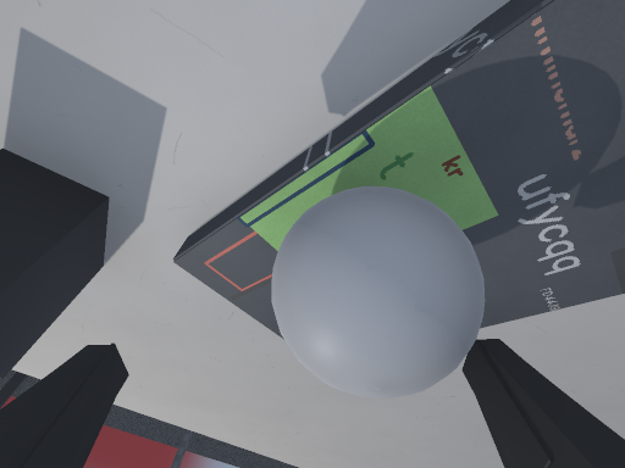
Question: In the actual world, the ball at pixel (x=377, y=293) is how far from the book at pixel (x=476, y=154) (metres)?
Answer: around 0.059 m

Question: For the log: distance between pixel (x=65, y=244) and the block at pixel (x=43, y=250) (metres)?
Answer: around 0.011 m

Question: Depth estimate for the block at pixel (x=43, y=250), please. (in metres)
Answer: around 0.114 m

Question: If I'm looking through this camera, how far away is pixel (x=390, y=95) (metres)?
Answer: around 0.091 m

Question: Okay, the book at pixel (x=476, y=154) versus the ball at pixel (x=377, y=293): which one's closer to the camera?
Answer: the ball

